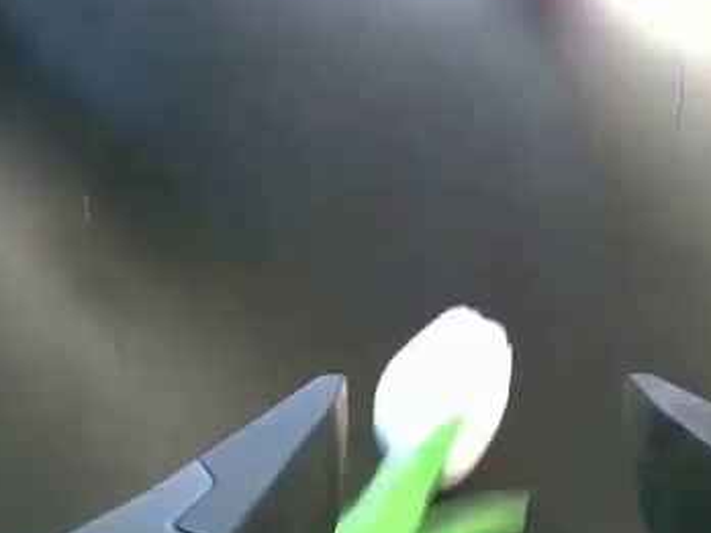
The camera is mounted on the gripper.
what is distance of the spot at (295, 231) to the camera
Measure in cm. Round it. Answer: 25 centimetres
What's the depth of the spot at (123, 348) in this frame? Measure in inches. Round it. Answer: 9 inches
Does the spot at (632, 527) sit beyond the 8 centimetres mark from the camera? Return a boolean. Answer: true
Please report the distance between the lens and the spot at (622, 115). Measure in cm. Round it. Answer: 25 centimetres
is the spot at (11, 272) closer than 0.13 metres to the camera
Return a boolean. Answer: false
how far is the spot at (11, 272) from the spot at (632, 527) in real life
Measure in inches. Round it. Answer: 9 inches
